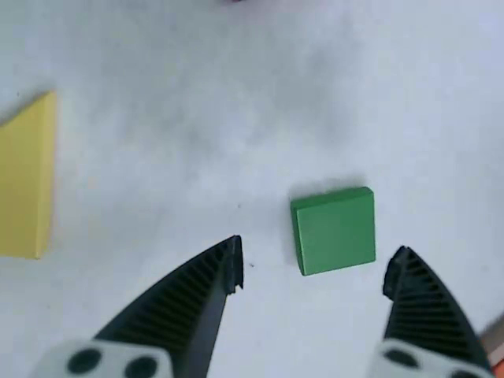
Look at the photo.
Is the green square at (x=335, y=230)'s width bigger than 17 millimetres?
yes
